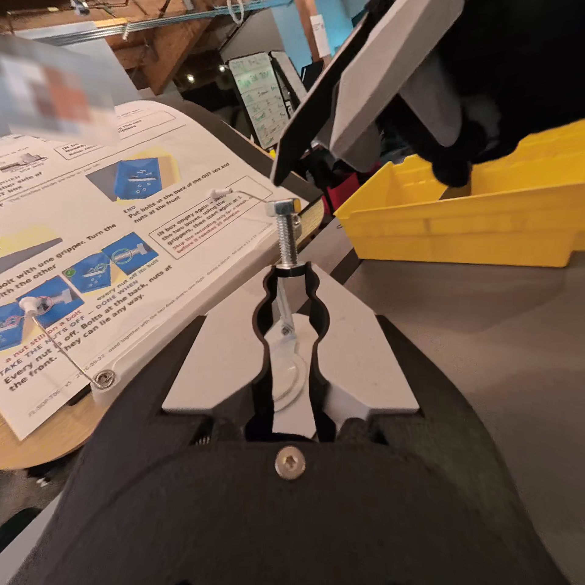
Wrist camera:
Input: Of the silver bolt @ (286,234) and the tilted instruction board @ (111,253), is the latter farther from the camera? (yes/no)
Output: yes
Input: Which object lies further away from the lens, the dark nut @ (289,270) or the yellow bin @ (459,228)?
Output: yellow bin
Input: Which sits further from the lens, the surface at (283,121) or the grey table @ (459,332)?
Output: surface at (283,121)
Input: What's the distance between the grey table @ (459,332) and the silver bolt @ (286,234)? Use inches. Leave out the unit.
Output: 9.5
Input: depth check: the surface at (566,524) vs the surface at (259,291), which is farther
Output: surface at (566,524)
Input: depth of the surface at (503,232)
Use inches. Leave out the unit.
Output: 11.0
